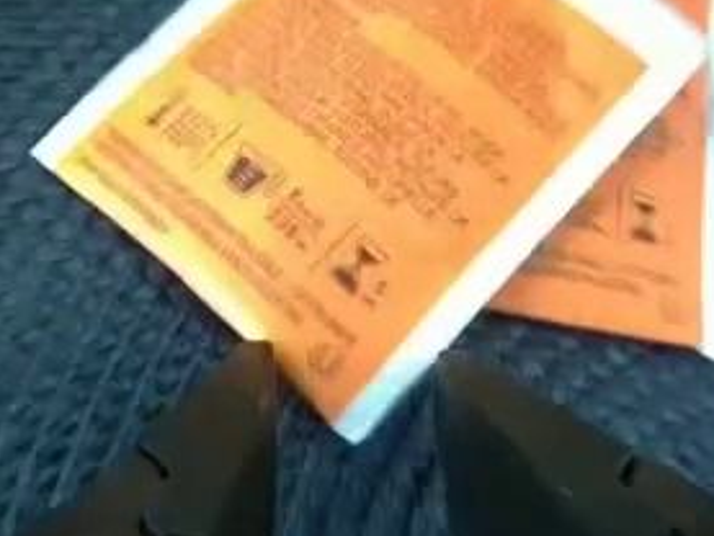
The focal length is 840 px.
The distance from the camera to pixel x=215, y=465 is 7.2 cm.
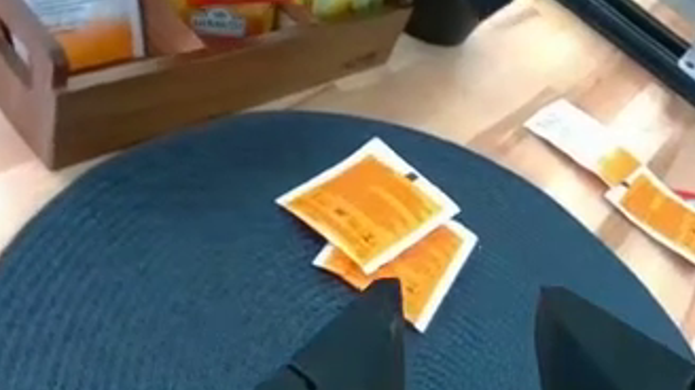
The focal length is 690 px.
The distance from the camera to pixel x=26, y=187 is 32.0 cm.
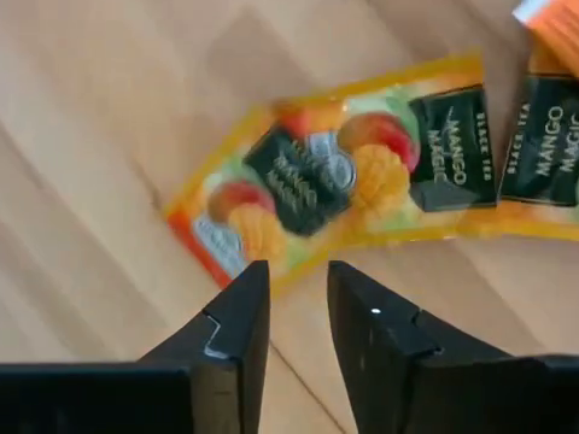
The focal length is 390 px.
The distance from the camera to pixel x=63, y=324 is 21.8 cm.
